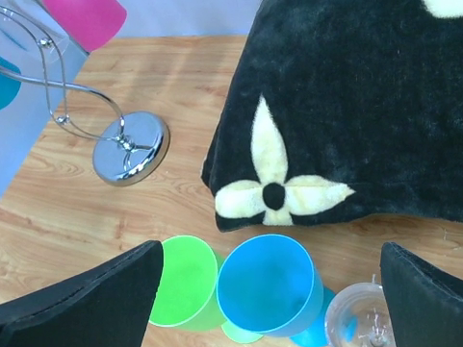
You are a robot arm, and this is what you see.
Is the green cup at (185, 304) positioned to the left or right of the gripper in this frame? -> left
How far forward, along the gripper's axis, is the green cup at (185, 304) from the tips of the jaws (m)? -> 0.087
Please find the distance between the blue cup at (272, 294) and the gripper's fingertips. Report lengths in m. -> 0.239
